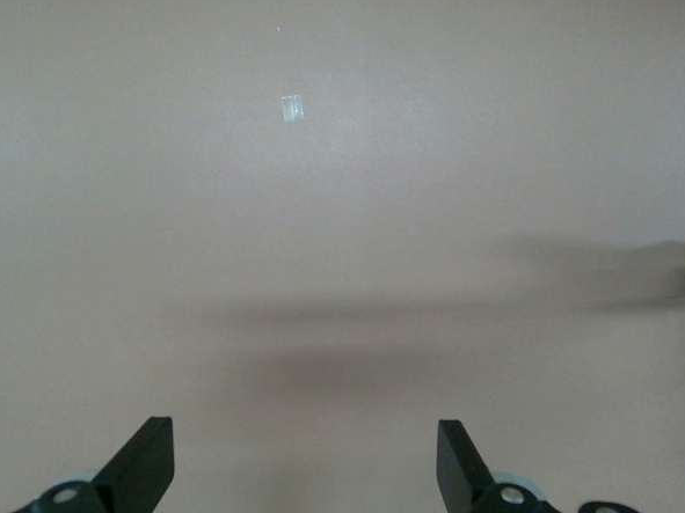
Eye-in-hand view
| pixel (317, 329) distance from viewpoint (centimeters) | 58.3 |
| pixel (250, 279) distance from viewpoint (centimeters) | 57.2 |
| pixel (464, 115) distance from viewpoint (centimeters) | 54.2 |
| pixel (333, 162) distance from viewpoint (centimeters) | 54.9 |
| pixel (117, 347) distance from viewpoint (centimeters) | 58.5 |
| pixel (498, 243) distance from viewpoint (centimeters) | 56.7 |
